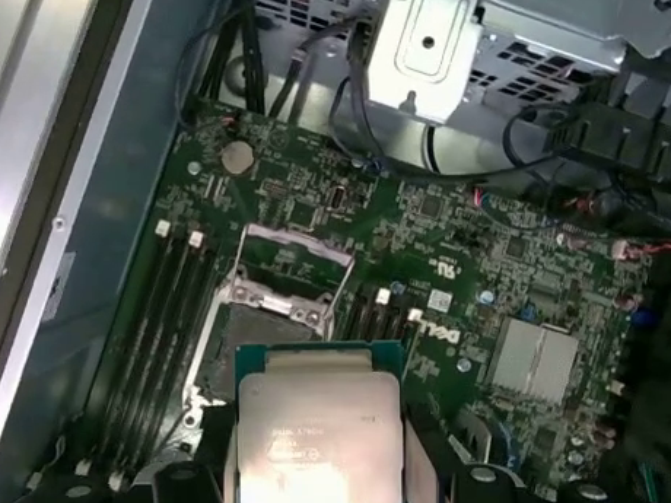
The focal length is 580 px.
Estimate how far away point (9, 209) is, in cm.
37.8
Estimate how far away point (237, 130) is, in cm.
35.9
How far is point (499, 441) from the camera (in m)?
0.29
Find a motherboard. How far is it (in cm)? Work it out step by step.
Pixel: (505, 301)
Opposite edges: (131, 272), (604, 420)
Size in pixels = sqrt((604 - 131)^2 + (420 - 272)^2) = 496 px
Physical size: about 30.3 cm
Depth = focal length * physical size / size in pixels = 580 * 30.3 / 496 = 35.4 cm
